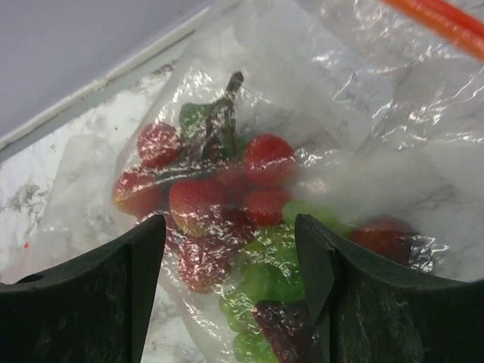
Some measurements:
Prompt: sideways move needed to align with the orange zip strip at (449, 22)? Round it. Tell me briefly.
Response: 10 centimeters to the right, approximately.

Prompt: How far ahead, along the approach direction, is the orange zip strip at (449, 22) from the gripper fingers? Round it. Tell me briefly.
Response: 5 centimeters or so.

